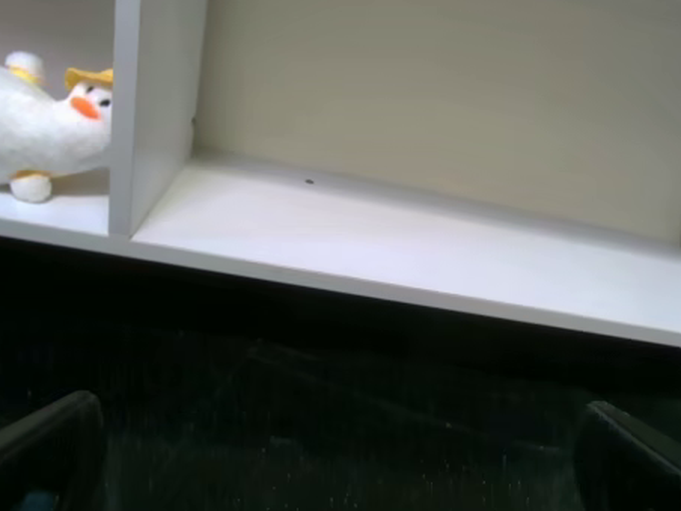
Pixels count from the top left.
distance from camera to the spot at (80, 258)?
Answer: I'd say 42.9 centimetres.
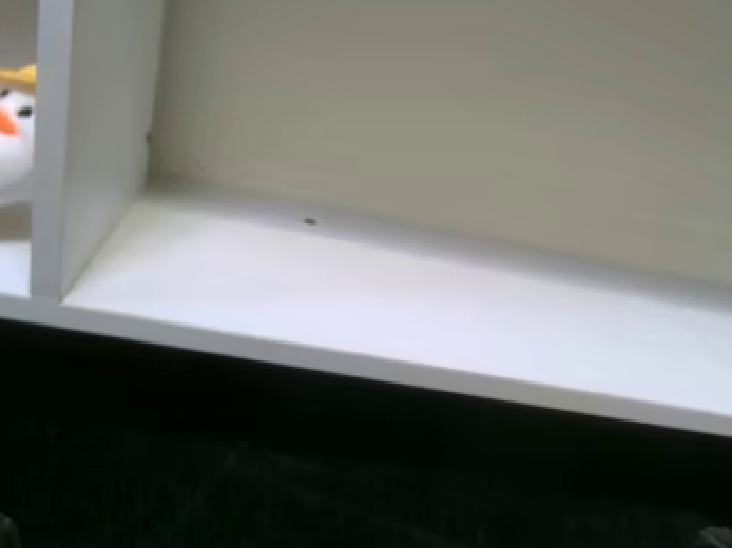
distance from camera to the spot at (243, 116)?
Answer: I'd say 46.1 centimetres.
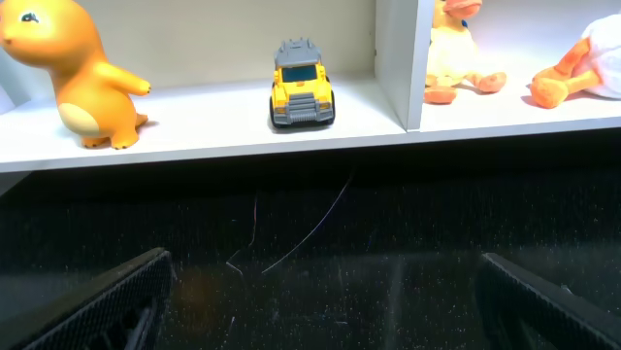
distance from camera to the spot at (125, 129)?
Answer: I'd say 30.9 centimetres.
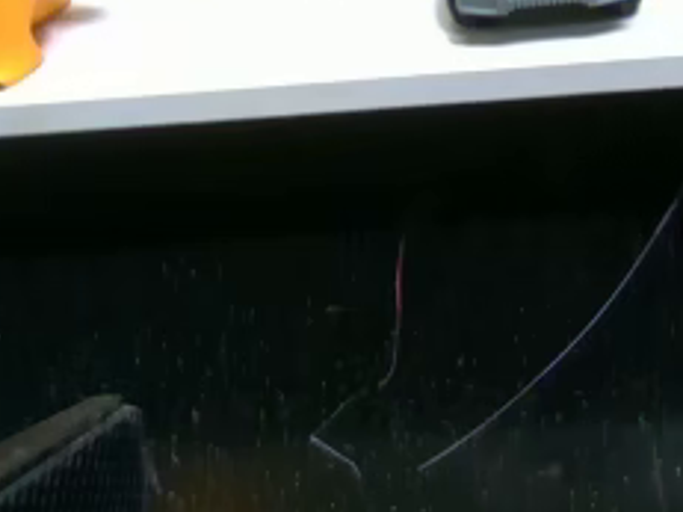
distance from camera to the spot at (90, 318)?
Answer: I'd say 39.5 centimetres.
